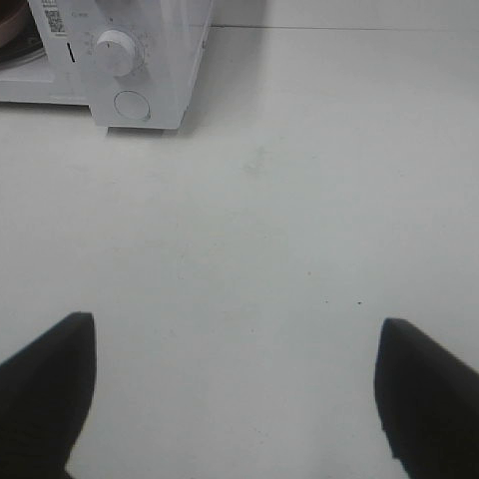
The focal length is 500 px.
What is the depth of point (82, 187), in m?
0.498
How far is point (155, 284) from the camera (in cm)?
42.0
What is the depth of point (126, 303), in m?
0.409
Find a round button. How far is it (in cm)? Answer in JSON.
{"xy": [131, 104], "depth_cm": 50.8}
